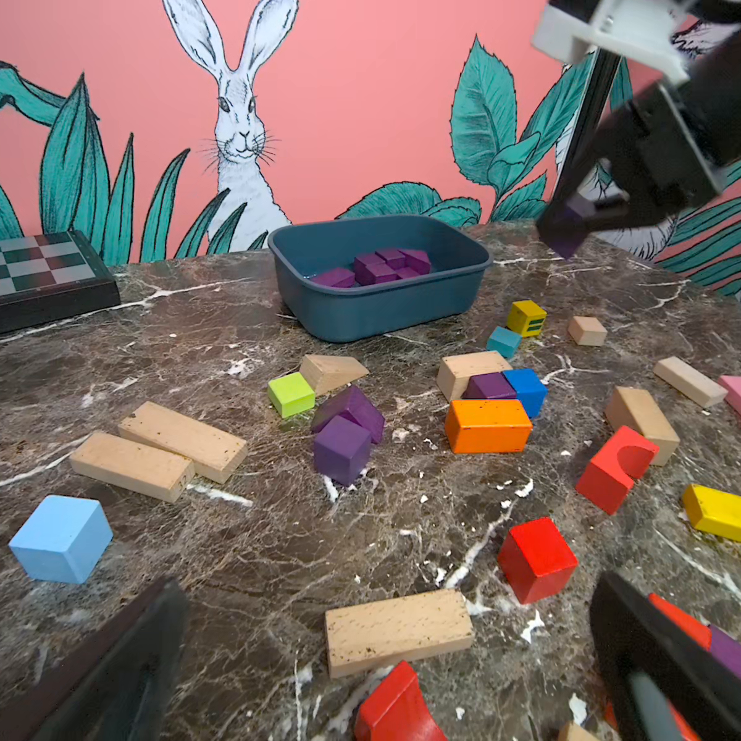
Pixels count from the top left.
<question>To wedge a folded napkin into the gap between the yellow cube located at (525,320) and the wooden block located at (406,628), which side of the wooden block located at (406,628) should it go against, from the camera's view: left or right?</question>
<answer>right</answer>
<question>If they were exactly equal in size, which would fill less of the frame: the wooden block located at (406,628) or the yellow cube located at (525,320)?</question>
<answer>the yellow cube</answer>
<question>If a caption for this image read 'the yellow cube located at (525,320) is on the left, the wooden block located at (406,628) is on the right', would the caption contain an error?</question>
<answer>yes</answer>
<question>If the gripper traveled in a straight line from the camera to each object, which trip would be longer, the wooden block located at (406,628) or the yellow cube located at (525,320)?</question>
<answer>the yellow cube</answer>
